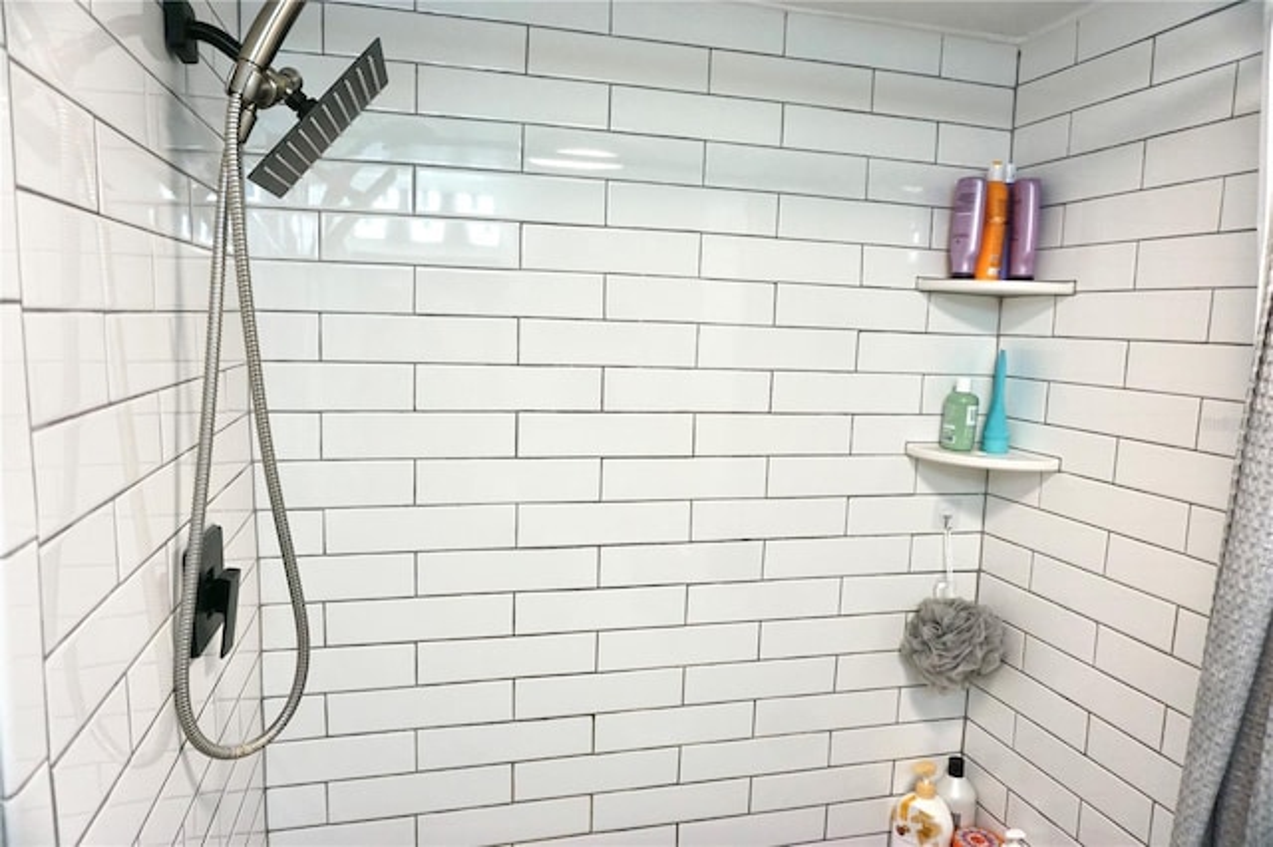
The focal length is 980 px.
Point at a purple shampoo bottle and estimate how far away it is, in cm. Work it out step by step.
Position in the image: (967, 225)
Opposite edges: (961, 277), (973, 177)
Apparent size = sqrt((973 - 961)^2 + (277 - 177)^2) = 101 px
True size: about 17.2 cm
Depth = focal length * true size / apparent size = 980 * 17.2 / 101 = 166.9 cm
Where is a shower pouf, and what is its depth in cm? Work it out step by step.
Position in the image: (951, 643)
Opposite edges: (902, 641), (1001, 643)
Apparent size = sqrt((1001 - 902)^2 + (643 - 641)^2) = 99 px
True size: about 17.7 cm
Depth = focal length * true size / apparent size = 980 * 17.7 / 99 = 175.2 cm
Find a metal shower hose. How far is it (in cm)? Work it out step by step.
Position in the image: (203, 458)
Opposite edges: (233, 94), (239, 756)
Apparent size = sqrt((239 - 233)^2 + (756 - 94)^2) = 662 px
True size: about 73.6 cm
Depth = focal length * true size / apparent size = 980 * 73.6 / 662 = 109.0 cm
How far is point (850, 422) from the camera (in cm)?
175.1
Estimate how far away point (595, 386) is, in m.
1.634
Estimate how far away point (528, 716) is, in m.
1.679
